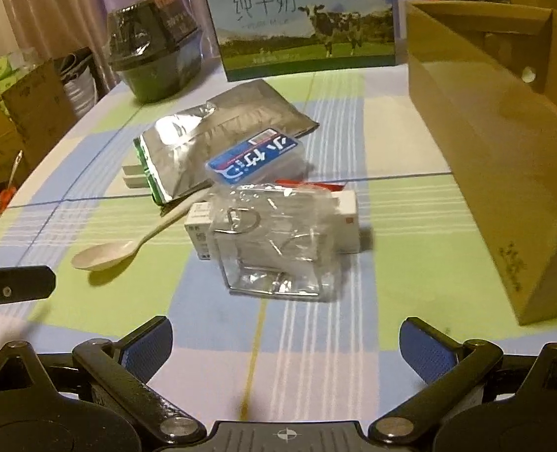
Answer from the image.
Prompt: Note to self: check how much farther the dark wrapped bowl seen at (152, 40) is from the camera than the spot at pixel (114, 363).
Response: approximately 415 mm

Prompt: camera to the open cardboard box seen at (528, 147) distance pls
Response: approximately 161 mm

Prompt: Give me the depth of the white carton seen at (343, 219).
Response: approximately 243 mm

